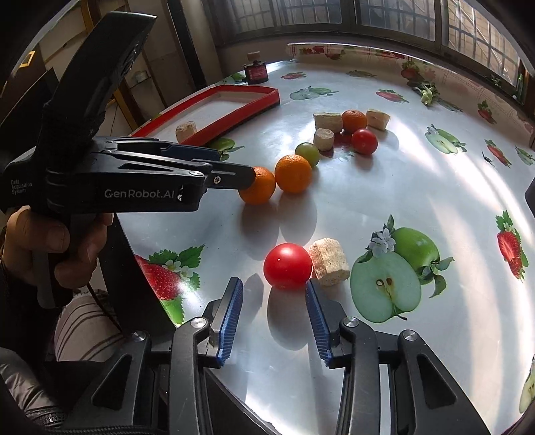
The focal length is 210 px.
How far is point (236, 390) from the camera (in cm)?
10.6
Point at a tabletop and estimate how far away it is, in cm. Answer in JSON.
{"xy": [418, 201], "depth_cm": 16.6}
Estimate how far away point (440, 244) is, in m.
0.137
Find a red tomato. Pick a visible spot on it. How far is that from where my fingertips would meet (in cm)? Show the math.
Where the fingertips would meet: at (274, 287), depth ≈ 12.9 cm
Red tomato: at (288, 266), depth ≈ 12.4 cm
Forward = object depth - fingertip depth = 12.4 - 12.9 = -0.5 cm
Right of the fingertips ≈ 0.8 cm
Down from the fingertips ≈ -1.5 cm
Total distance = √(forward² + right² + down²) = √((-0.5)² + 0.8² + (-1.5)²) = 1.8 cm
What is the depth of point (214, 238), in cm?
17.9
